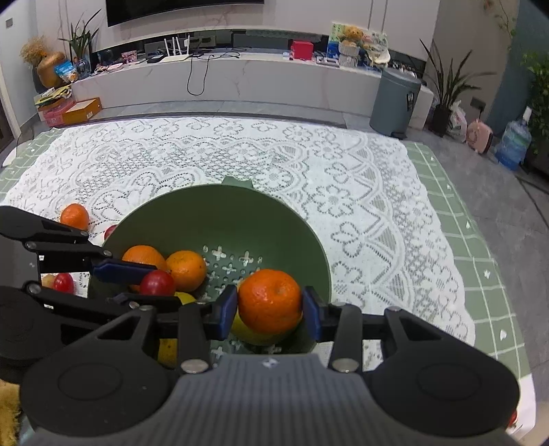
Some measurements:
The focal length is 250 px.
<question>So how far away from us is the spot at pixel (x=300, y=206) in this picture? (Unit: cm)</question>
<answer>35.3 centimeters</answer>
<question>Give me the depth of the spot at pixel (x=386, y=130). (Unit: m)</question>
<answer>1.384 meters</answer>
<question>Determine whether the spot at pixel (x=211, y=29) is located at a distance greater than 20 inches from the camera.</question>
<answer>yes</answer>
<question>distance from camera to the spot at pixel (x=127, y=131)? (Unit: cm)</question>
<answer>49.6 centimeters</answer>
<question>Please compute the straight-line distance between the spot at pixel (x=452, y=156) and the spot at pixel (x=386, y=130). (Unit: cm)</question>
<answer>51.5 centimeters</answer>
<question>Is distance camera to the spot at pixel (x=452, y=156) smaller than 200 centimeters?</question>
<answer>yes</answer>
